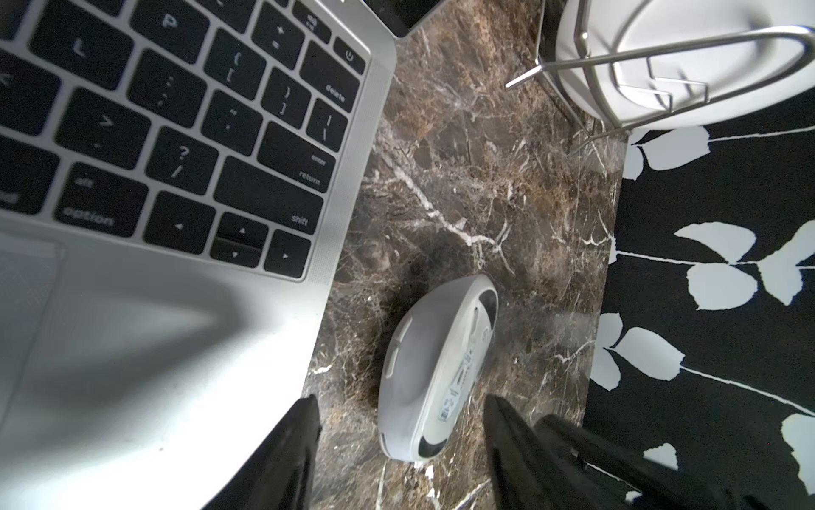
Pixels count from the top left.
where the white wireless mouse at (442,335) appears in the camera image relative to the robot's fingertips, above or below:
above
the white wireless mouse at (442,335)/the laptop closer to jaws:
the white wireless mouse
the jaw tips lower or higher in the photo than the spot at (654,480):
higher
